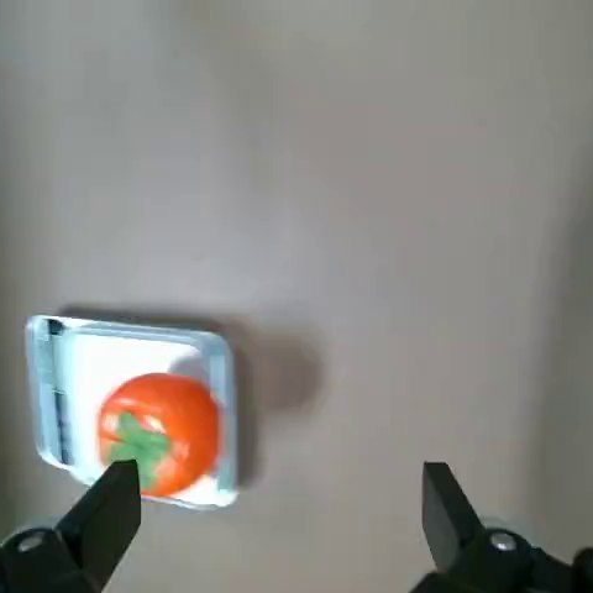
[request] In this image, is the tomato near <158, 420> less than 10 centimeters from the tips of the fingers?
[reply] no
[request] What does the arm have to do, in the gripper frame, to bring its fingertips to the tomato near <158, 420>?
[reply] 8.6 centimeters left, then 3.8 centimeters down, then 13.8 centimeters forward
